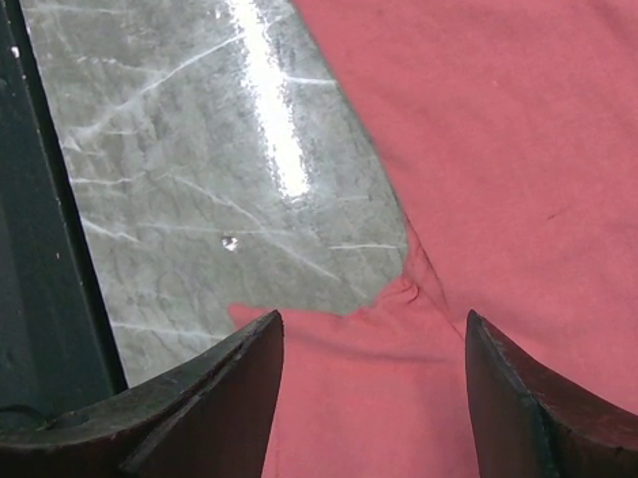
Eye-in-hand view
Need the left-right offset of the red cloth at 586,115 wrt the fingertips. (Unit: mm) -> Looks like 90 millimeters right.
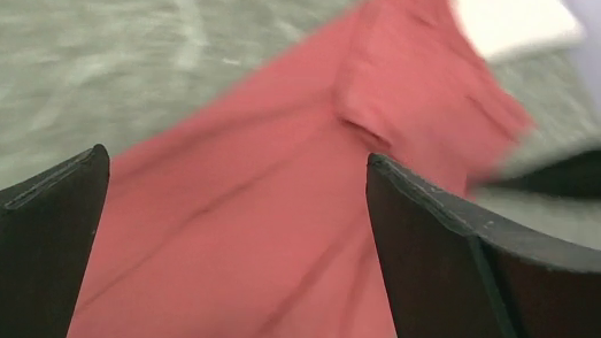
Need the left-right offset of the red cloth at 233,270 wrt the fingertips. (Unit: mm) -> Looks like 12 millimeters left.
